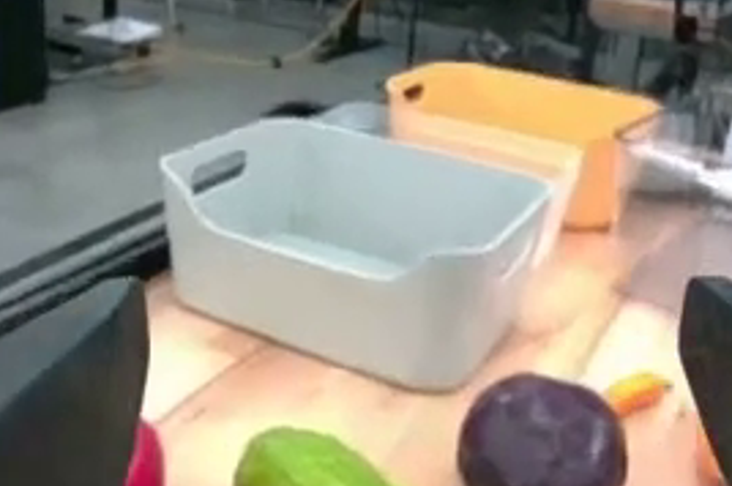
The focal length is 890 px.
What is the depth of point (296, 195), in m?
0.597
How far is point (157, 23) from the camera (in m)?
5.165
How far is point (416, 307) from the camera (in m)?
0.421
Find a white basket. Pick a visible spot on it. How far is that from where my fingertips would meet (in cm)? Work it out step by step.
Where the fingertips would meet: at (415, 325), depth ≈ 11.0 cm
White basket: at (353, 241), depth ≈ 58.4 cm
Forward = object depth - fingertip depth = 58.4 - 11.0 = 47.4 cm
Right of the fingertips ≈ 0.3 cm
Down from the fingertips ≈ 2.8 cm
Straight-line distance = sqrt(forward^2 + right^2 + down^2) = sqrt(47.4^2 + 0.3^2 + 2.8^2) = 47.5 cm
